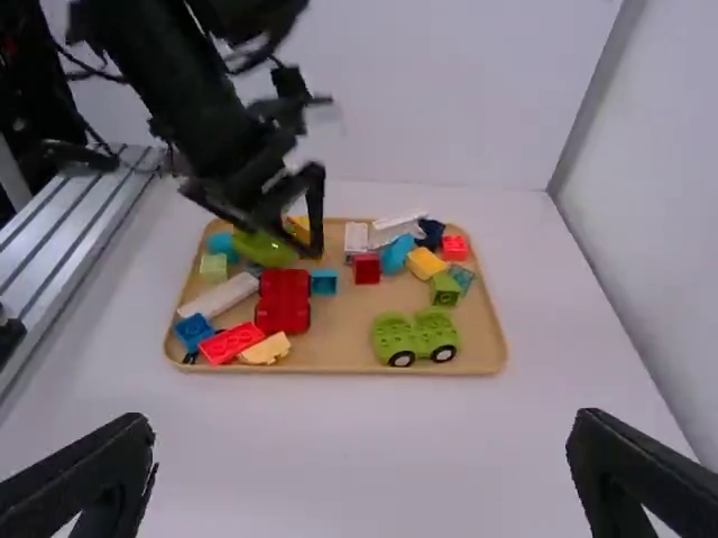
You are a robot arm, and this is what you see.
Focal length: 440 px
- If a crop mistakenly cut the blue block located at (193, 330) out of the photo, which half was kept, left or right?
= right
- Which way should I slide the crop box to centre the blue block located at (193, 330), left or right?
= left
